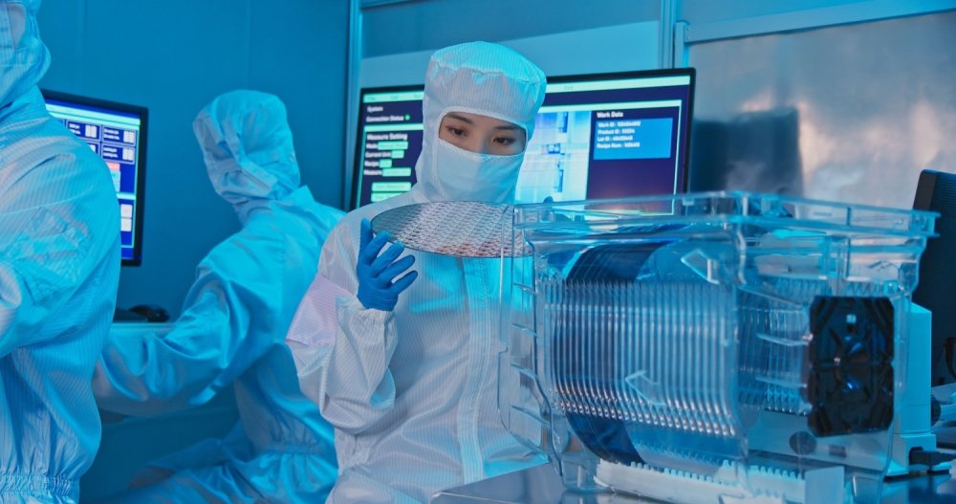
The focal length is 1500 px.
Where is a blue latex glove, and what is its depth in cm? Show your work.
Pixel: (380, 270)
Edges: (367, 219), (387, 311)
Span in the image = √((387 - 367)² + (311 - 219)²) = 94 px
True span ≈ 13.8 cm
Depth = focal length × true span / span in the image = 1500 × 13.8 / 94 = 220.2 cm
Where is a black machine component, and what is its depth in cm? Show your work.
Pixel: (850, 365)
Edges: (848, 433), (853, 297)
Span in the image = √((853 - 848)² + (433 - 297)²) = 136 px
True span ≈ 14.6 cm
Depth = focal length × true span / span in the image = 1500 × 14.6 / 136 = 161.0 cm
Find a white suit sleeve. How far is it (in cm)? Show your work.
Pixel: (343, 345)
Edges: (330, 236), (357, 431)
Span in the image = √((357 - 330)² + (431 - 236)²) = 197 px
True span ≈ 30.5 cm
Depth = focal length × true span / span in the image = 1500 × 30.5 / 197 = 232.2 cm
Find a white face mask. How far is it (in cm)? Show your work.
Pixel: (474, 174)
Edges: (431, 167), (517, 182)
Span in the image = √((517 - 431)² + (182 - 167)²) = 87 px
True span ≈ 14.4 cm
Depth = focal length × true span / span in the image = 1500 × 14.4 / 87 = 248.3 cm
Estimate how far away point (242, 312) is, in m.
3.393
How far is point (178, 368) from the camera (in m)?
3.246
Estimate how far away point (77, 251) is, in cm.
241.9
